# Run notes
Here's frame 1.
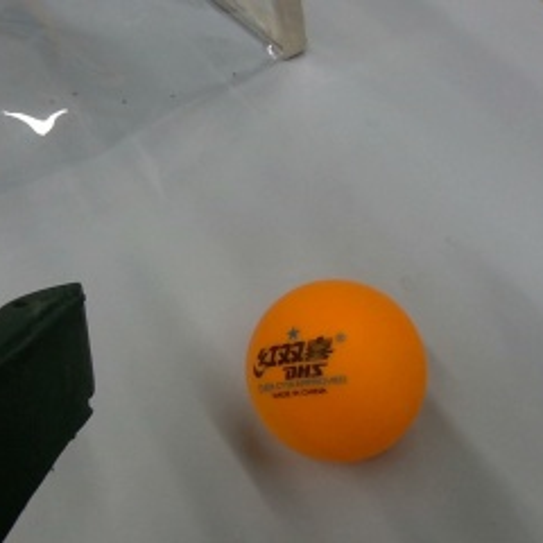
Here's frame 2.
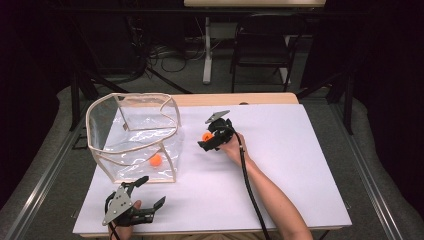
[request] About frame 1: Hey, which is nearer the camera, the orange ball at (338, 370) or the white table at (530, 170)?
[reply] orange ball
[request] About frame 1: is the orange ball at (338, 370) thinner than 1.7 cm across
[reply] no
